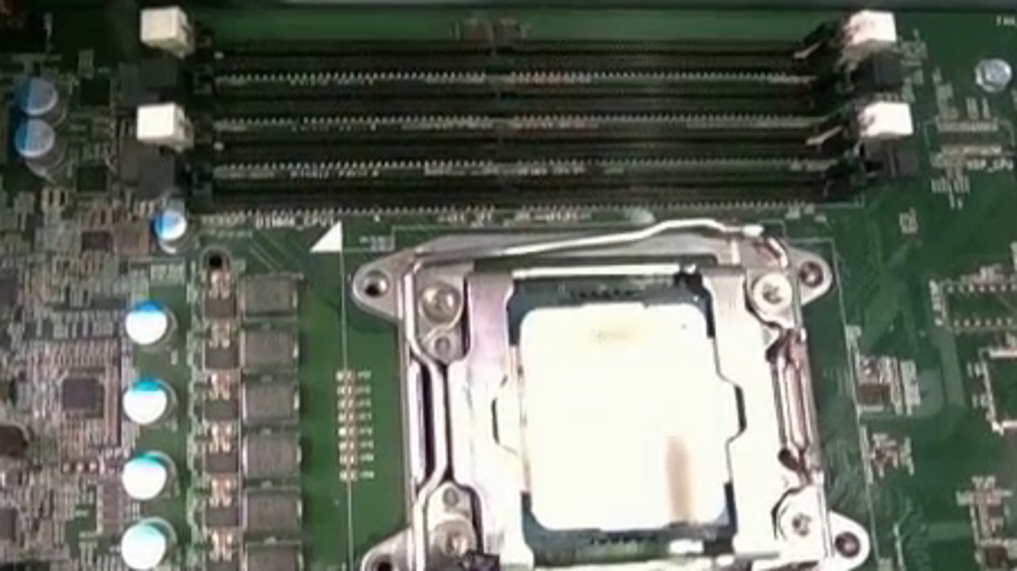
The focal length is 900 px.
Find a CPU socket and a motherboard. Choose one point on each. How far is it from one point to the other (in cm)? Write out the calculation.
CPU socket: pixel (608, 412), depth ≈ 17.6 cm
Motherboard: pixel (703, 318), depth ≈ 18.2 cm
Offset across the image ≈ 2.8 cm
Depth offset = 18.2 − 17.6 = 0.6 cm
Distance = √(offset across the image² + depth offset²) = √(2.8² + 0.6²) = 2.9 cm
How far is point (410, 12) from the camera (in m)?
0.199
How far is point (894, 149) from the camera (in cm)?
18.4
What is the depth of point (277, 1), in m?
0.198
